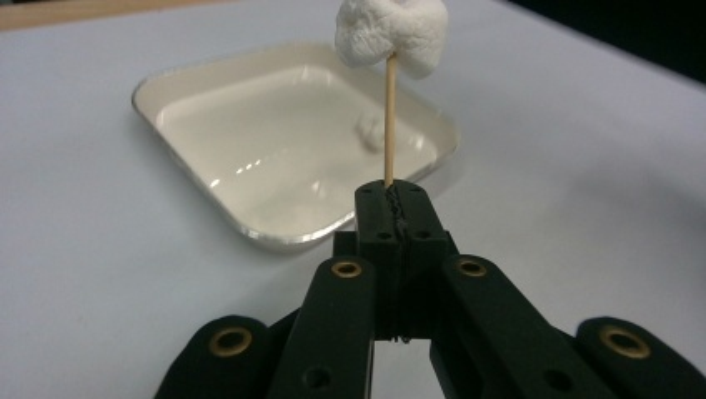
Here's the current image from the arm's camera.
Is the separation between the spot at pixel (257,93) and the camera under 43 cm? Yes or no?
Yes
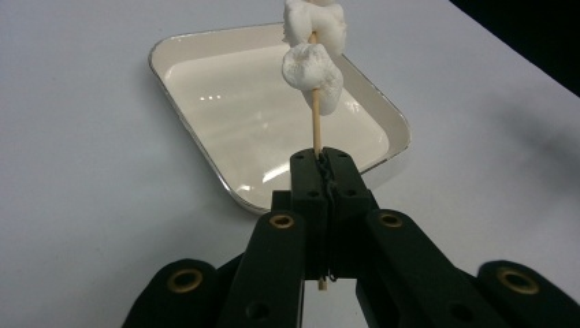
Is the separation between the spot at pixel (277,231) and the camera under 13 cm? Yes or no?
Yes
